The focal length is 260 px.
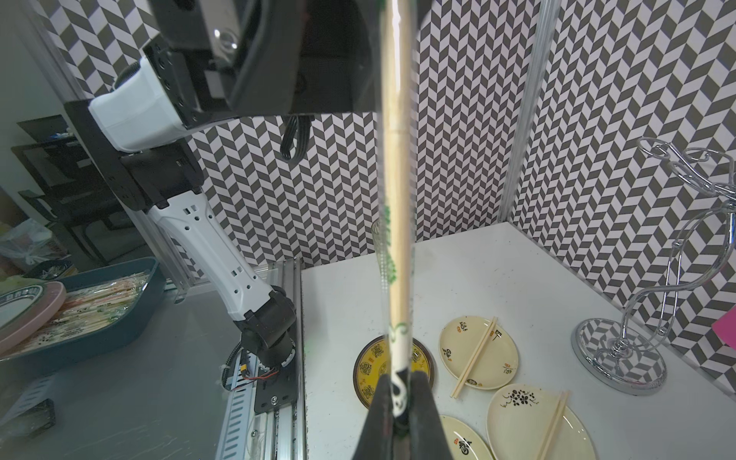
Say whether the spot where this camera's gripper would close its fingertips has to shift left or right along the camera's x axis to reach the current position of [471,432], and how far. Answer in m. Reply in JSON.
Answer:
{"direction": "right", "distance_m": 0.130}

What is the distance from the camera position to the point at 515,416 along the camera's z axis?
43.1 centimetres

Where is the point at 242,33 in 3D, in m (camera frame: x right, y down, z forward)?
(-0.046, -0.060, 0.080)

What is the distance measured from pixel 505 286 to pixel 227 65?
27.98 inches

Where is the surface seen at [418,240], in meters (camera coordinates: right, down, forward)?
(0.104, -0.001, 0.870)

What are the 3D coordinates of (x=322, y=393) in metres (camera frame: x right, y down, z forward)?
(-0.122, 0.262, 0.470)

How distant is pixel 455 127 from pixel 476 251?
34.6cm

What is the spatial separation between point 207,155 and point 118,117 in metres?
0.326

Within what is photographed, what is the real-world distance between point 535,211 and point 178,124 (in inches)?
33.16

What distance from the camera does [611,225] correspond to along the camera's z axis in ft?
1.902

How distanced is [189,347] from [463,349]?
578mm

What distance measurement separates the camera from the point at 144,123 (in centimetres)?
26.7

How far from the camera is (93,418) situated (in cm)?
44.3

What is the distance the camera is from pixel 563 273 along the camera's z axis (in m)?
0.716

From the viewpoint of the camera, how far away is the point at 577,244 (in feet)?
2.193

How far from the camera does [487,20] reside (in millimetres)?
598

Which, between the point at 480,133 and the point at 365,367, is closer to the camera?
the point at 365,367

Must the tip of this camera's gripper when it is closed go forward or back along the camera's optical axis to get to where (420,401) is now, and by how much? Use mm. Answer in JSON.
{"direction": "back", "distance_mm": 26}

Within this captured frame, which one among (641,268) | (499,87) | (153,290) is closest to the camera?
(641,268)

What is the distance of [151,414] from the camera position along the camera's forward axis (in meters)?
0.444

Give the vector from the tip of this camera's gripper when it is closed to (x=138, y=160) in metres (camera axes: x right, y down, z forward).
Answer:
(-0.304, -0.142, 0.215)

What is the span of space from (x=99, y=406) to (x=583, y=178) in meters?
1.086

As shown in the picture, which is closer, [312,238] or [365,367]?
[365,367]

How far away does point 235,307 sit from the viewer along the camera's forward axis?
41.1 centimetres

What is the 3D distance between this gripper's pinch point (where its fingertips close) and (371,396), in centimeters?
42.0

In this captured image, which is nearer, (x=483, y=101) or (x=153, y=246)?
(x=153, y=246)

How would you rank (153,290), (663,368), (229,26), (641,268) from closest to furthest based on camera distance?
(229,26), (663,368), (641,268), (153,290)
